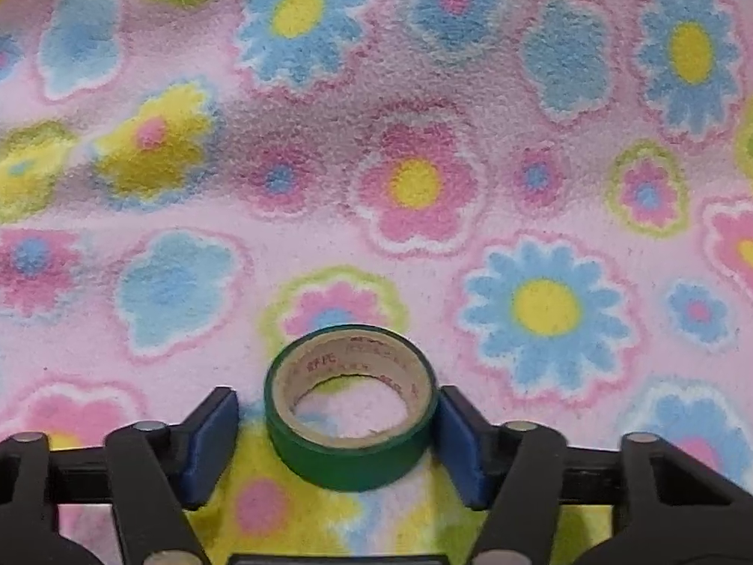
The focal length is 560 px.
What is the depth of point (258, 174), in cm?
23.3
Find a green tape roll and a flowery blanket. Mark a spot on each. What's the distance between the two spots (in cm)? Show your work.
Green tape roll: pixel (365, 463), depth ≈ 13.4 cm
Flowery blanket: pixel (503, 74), depth ≈ 22.6 cm
Offset in the image plane ≈ 14.8 cm
Depth offset = 22.6 − 13.4 = 9.2 cm
Distance = √(offset in the image plane² + depth offset²) = √(14.8² + 9.2²) = 17.4 cm
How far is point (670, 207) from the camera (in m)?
0.223
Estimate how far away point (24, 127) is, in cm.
23.4
